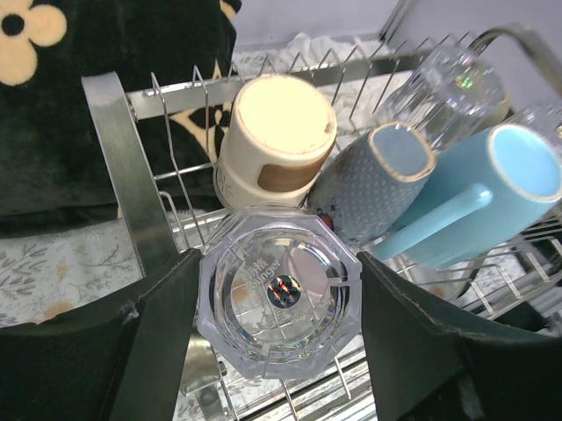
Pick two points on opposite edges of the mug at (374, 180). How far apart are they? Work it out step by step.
Physical size ≈ 5.6 cm
Opposite edges: (343, 150), (405, 209)
Size in pixels = √((405 - 343)² + (209 - 150)²) = 86 px
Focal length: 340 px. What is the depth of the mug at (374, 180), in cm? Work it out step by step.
Depth = focal length · physical size / size in pixels = 340 · 5.6 / 86 = 22.1 cm
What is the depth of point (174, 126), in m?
0.453
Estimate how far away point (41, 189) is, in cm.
42.8
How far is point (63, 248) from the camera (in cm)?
53.6
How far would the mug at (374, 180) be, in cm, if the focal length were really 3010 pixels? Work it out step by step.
Depth = focal length · physical size / size in pixels = 3010 · 5.6 / 86 = 196.0 cm
